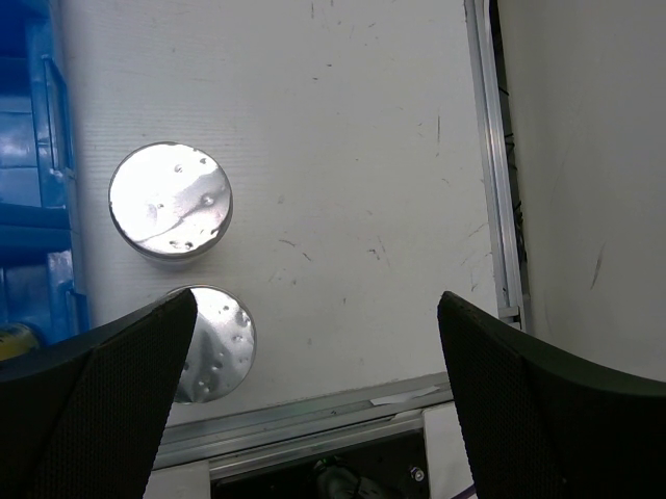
Of the surface at (559, 62) and the surface at (169, 157), the more distant from the viewpoint is the surface at (559, 62).
Out of the surface at (389, 103) and the surface at (181, 176), the one further from the camera is the surface at (389, 103).
Between the surface at (130, 379) and the surface at (592, 306), the one that lies farther from the camera is the surface at (592, 306).
The surface at (480, 293) lies at roughly seventeen inches from the camera.
